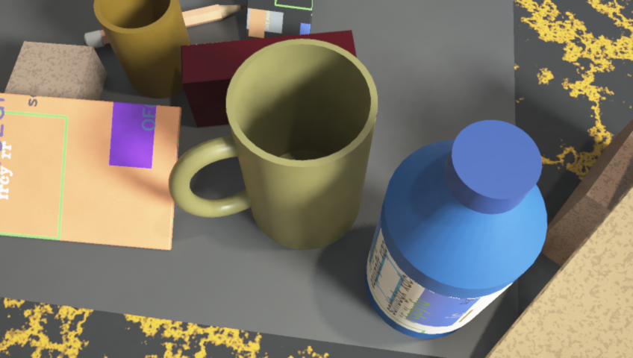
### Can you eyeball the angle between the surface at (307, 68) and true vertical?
approximately 0°

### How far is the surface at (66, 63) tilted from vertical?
approximately 90°

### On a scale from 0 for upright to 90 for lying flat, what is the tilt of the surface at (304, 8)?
approximately 42°

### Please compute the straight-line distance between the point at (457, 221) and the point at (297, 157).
approximately 0.163 metres

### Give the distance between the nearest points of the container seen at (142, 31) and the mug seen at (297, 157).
approximately 0.077 metres

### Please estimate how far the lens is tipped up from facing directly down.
approximately 26°

